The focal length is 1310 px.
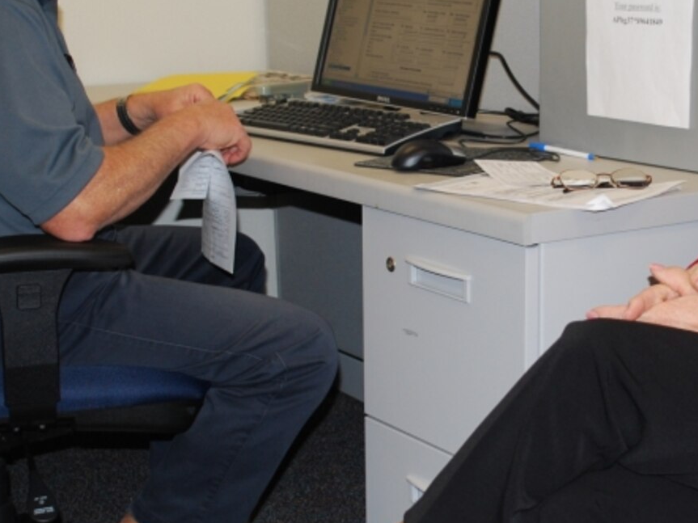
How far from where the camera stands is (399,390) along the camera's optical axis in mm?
1899

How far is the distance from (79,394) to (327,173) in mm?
467

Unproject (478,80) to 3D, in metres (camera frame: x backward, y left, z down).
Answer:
(-2.19, -0.22, -0.31)

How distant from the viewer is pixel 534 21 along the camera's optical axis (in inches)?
92.7

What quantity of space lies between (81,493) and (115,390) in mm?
896

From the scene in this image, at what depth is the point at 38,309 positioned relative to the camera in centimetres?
177

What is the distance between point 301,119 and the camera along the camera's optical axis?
2.30m

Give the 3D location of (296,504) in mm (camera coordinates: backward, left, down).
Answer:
(-2531, 96, 462)

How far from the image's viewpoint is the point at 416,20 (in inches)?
91.7

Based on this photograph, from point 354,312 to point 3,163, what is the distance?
4.49 feet

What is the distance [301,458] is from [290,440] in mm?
849

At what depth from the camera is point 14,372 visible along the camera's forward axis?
1.78 m

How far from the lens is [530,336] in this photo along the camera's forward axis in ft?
5.39

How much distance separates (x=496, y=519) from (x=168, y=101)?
3.68 feet

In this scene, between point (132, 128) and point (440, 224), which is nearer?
point (440, 224)

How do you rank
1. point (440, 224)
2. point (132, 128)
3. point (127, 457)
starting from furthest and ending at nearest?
point (127, 457) → point (132, 128) → point (440, 224)

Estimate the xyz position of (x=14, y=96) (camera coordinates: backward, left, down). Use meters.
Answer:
(-1.77, 0.44, -0.22)

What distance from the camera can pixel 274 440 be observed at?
191 cm

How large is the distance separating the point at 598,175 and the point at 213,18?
152 cm

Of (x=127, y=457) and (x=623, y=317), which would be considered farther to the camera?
(x=127, y=457)

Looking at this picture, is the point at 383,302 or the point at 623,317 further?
the point at 383,302

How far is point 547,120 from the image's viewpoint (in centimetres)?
206

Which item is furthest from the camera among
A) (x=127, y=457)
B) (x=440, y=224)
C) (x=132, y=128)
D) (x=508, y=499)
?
(x=127, y=457)
